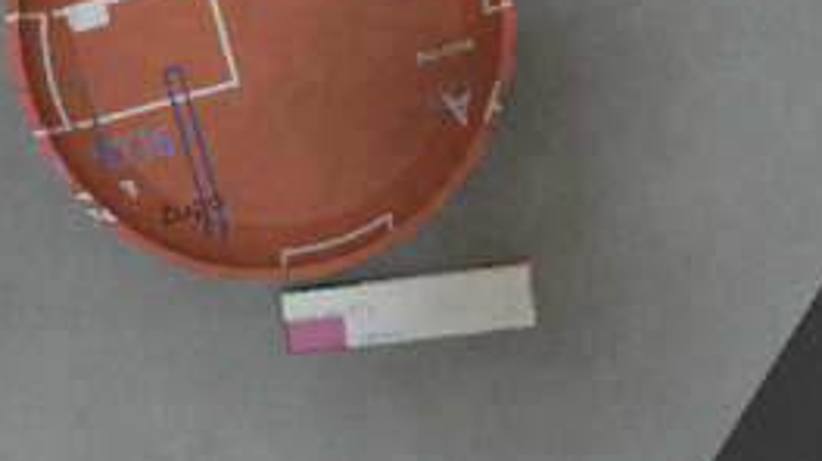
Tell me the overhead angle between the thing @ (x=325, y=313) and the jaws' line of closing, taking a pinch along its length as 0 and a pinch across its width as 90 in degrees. 7 deg
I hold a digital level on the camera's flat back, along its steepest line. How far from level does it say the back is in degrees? 7 deg
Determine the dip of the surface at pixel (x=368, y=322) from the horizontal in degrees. 0 deg
